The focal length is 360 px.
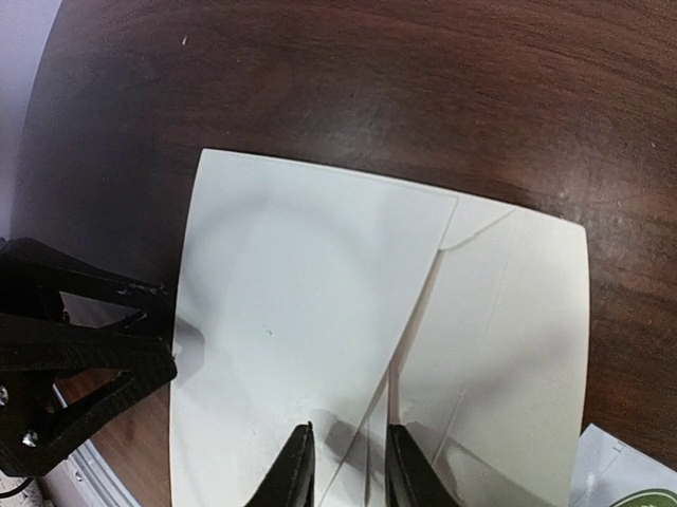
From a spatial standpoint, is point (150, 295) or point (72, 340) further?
point (150, 295)

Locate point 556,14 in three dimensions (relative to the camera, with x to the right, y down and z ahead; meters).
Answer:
(0.056, -0.063, 0.069)

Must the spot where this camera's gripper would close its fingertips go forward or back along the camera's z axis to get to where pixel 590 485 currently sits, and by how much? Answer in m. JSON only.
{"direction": "back", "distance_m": 0.026}

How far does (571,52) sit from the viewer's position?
0.224 feet

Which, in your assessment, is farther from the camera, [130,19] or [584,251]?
[130,19]

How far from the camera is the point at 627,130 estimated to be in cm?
6.4

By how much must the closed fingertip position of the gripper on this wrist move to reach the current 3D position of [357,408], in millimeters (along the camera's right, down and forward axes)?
(2, -9, 5)

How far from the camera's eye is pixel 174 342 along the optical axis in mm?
136

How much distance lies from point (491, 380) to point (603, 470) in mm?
44

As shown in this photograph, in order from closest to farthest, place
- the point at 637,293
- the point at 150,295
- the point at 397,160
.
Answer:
1. the point at 637,293
2. the point at 397,160
3. the point at 150,295

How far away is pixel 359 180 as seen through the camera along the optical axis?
0.315 feet

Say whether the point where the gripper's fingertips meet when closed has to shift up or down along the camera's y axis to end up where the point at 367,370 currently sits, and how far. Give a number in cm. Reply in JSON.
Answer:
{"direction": "up", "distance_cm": 2.2}

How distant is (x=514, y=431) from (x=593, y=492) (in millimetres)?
33

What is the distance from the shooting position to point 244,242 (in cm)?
11.6

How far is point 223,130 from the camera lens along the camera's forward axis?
121 millimetres

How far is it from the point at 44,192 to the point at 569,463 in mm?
372

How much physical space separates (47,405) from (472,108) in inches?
6.53

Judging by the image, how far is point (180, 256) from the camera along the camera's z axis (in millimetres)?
134

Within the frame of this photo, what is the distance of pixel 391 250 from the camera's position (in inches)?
3.63

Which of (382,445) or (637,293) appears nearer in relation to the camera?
(637,293)

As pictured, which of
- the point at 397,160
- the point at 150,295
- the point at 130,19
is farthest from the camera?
the point at 130,19

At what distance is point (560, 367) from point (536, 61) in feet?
0.25

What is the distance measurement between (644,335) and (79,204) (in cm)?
27.7

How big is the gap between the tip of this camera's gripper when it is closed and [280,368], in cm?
3.3

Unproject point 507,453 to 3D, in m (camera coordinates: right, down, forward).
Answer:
(0.043, 0.054, 0.078)

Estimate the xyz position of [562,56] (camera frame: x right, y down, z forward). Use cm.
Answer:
(5.5, -4.9, 6.9)

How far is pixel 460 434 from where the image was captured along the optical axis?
0.277 feet
